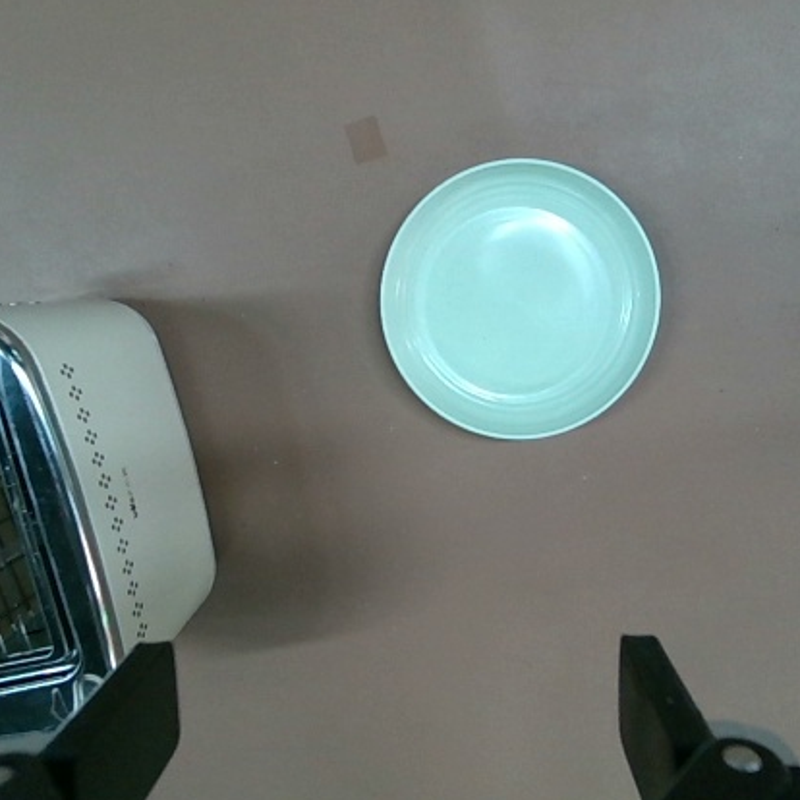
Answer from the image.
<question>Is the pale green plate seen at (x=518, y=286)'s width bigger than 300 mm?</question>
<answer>no</answer>
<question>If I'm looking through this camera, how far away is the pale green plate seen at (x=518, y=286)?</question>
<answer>548 mm</answer>
